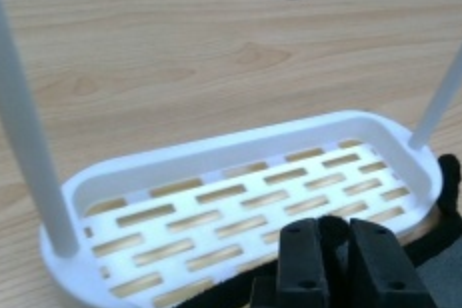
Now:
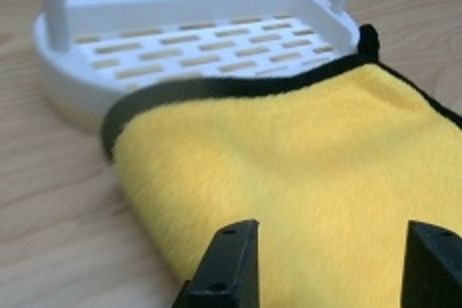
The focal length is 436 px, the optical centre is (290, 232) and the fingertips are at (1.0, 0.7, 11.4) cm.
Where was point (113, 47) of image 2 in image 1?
[139, 213]
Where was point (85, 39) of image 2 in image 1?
[107, 204]
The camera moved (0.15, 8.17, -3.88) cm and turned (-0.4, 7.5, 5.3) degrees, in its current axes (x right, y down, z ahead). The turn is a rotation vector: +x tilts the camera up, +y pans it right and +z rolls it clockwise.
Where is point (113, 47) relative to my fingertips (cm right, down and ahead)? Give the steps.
Match in image 1: (139, 213)
Lens distortion: small
With the camera's turn undone = (139, 213) rotated by (0.4, -7.5, -5.3) degrees = (70, 226)
Shift in y = 226 - 47 = 179 px
Pixels from centre = 226 - 232 = -6 px
Depth = (focal length * move down - pixels from centre * move ahead) / shift = (436 * 8.17 - (-6) * (-3.88)) / 179 = (3562.12 - 23.28) / 179 = 3538.84 / 179 = 19.8 cm
Right of the camera = (x - centre x) * depth / focal length = (113 - 290) * 19.8 / 436 = -8.0 cm
Down from the camera = (y - centre y) * depth / focal length = (47 - 232) * 19.8 / 436 = -8.4 cm
From the fingertips = (right, down, depth) - fingertips = (-8.0, -8.4, 19.8) - (1.0, 0.7, 11.4) = (-9.0, -9.1, 8.4) cm
Is that point where the fingertips would close? no
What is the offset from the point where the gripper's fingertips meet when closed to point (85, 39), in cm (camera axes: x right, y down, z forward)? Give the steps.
Match in image 1: (107, 204)
Lens distortion: small
With the camera's turn undone = (107, 204) rotated by (0.4, -7.5, -5.3) degrees = (33, 220)
Shift in y = 220 - 39 = 181 px
Pixels from centre = 220 - 232 = -12 px
Depth = (focal length * move down - pixels from centre * move ahead) / shift = (436 * 8.17 - (-12) * (-3.88)) / 181 = (3562.12 - 46.56) / 181 = 3515.56 / 181 = 19.4 cm
Right of the camera = (x - centre x) * depth / focal length = (85 - 290) * 19.4 / 436 = -9.1 cm
Down from the camera = (y - centre y) * depth / focal length = (39 - 232) * 19.4 / 436 = -8.6 cm
From the fingertips = (right, down, depth) - fingertips = (-9.1, -8.6, 19.4) - (1.0, 0.7, 11.4) = (-10.1, -9.3, 8.0) cm
Is that point where the fingertips would close? no
